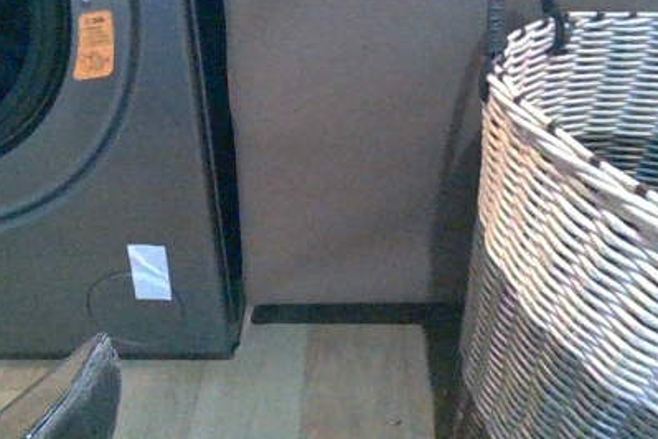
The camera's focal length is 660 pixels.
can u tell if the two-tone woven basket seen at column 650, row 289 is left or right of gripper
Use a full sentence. In the photo, the two-tone woven basket seen at column 650, row 289 is found to the right of the gripper.
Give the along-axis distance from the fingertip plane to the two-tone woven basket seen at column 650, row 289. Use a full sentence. The along-axis distance from the fingertips to the two-tone woven basket seen at column 650, row 289 works out to 19.8 cm.
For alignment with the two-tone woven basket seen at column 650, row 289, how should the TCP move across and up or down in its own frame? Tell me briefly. Go 16.5 cm right and 14.5 cm down.
